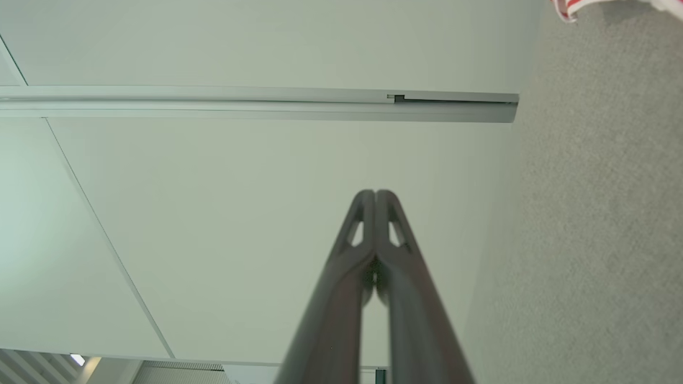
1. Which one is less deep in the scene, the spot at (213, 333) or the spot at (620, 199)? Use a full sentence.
Out of the spot at (213, 333) and the spot at (620, 199), closest to the camera is the spot at (620, 199).
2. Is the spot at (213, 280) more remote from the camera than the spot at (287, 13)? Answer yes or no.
Yes.
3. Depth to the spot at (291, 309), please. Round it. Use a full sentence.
The distance between the lens and the spot at (291, 309) is 112 cm.
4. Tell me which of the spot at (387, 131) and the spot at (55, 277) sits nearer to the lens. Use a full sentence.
Depth-wise, of the spot at (387, 131) and the spot at (55, 277), the nearer is the spot at (387, 131).
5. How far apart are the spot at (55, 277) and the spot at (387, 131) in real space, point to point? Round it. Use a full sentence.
The real-world distance between the spot at (55, 277) and the spot at (387, 131) is approximately 107 cm.
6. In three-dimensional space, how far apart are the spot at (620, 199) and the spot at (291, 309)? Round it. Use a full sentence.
Taking depth into account, the spot at (620, 199) and the spot at (291, 309) are 104 cm apart.
